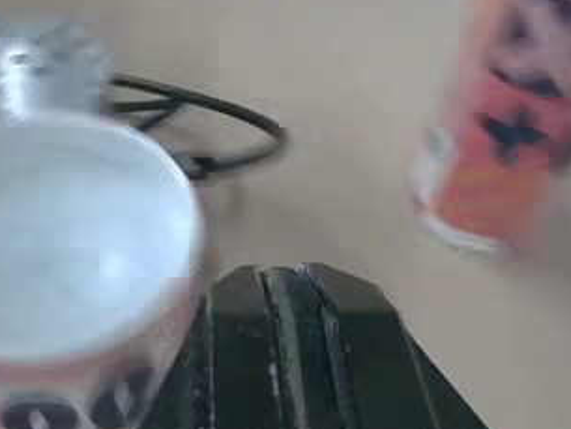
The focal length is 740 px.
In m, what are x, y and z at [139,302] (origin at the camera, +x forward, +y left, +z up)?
(0.149, 0.030, -0.018)

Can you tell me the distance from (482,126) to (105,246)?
204 millimetres

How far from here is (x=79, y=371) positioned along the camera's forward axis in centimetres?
14.4

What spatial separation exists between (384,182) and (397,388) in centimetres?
31.0

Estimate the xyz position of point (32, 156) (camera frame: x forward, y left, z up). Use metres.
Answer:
(0.167, 0.059, 0.014)

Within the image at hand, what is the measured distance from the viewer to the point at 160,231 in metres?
0.161

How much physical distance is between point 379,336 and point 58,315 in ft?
0.303

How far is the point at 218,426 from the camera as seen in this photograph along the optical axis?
63 millimetres

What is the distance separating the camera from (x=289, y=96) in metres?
0.404

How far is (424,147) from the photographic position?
39.4 cm

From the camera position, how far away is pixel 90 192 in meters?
0.166

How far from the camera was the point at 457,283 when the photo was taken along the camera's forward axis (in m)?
0.339

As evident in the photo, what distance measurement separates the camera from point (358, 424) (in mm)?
64

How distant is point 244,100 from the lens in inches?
15.63

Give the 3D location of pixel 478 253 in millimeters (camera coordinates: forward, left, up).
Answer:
(353, -90, -19)

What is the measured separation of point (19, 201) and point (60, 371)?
0.043m
